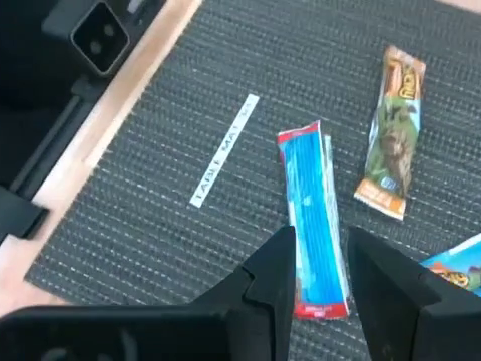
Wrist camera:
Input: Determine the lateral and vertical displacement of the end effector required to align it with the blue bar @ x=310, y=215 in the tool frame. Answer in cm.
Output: Go 0.3 cm to the right and 4.9 cm down.
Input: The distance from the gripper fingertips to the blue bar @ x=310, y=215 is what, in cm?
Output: That's about 12.6 cm.
